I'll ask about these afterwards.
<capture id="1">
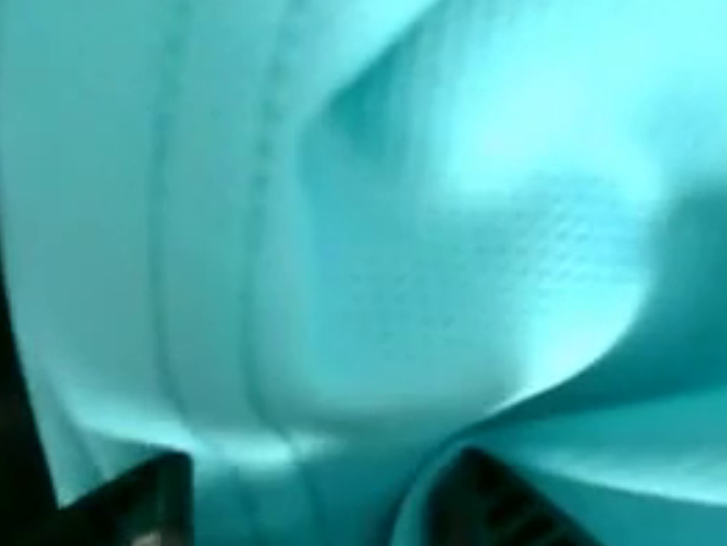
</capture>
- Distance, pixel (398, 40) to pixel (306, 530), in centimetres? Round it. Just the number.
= 5
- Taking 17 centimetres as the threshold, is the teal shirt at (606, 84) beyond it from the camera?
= No.
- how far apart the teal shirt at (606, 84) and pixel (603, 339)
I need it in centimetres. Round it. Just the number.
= 3
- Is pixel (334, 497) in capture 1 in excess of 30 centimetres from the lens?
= No.
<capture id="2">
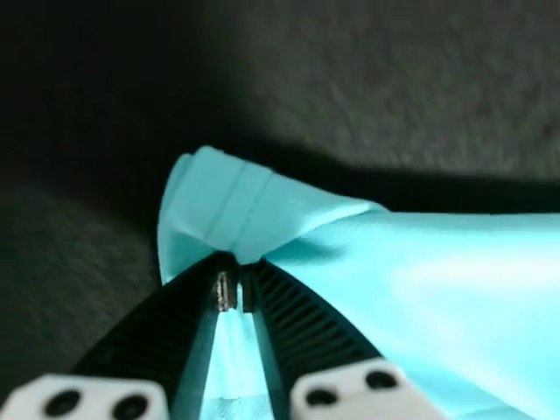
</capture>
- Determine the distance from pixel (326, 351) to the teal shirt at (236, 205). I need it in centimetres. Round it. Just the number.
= 6
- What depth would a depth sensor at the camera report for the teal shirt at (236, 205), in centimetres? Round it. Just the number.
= 13
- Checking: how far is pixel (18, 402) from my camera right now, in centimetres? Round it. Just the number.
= 7
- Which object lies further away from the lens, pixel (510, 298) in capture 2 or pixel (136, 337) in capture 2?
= pixel (510, 298) in capture 2
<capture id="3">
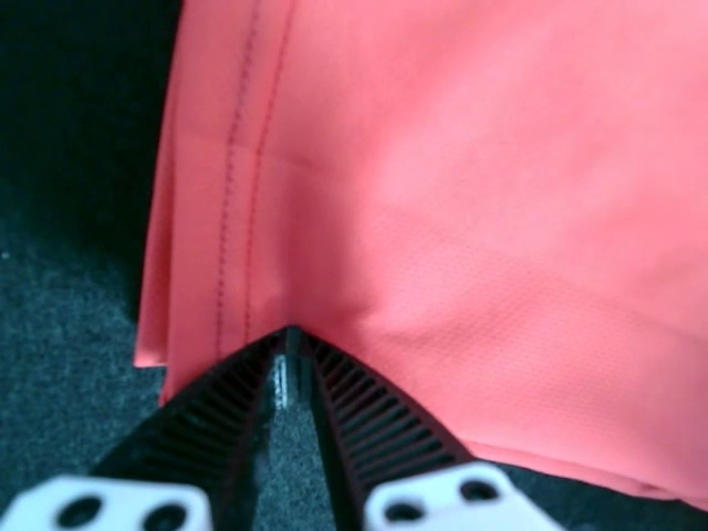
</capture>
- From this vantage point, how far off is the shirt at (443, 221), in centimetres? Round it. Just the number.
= 13
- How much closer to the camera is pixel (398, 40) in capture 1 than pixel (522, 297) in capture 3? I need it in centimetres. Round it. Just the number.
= 2
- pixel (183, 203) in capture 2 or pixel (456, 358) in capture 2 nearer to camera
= pixel (183, 203) in capture 2
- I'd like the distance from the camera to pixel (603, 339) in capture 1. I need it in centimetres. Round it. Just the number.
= 13
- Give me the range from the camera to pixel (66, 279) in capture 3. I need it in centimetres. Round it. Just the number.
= 13
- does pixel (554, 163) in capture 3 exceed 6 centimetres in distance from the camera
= Yes.
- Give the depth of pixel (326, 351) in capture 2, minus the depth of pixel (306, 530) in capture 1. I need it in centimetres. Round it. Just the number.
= -5
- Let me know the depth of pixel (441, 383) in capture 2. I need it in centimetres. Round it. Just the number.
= 15
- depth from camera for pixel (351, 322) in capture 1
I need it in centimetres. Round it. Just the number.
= 12
